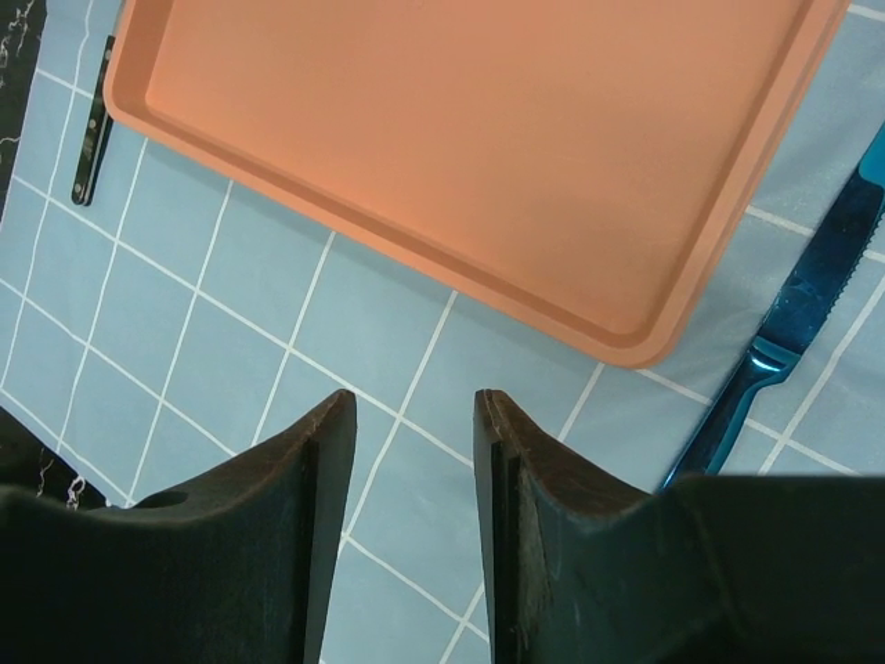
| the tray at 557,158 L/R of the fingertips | right |
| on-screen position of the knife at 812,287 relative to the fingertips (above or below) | above |
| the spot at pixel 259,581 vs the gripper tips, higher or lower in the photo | lower |
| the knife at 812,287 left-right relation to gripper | right |
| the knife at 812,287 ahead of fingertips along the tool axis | 7.0 centimetres |
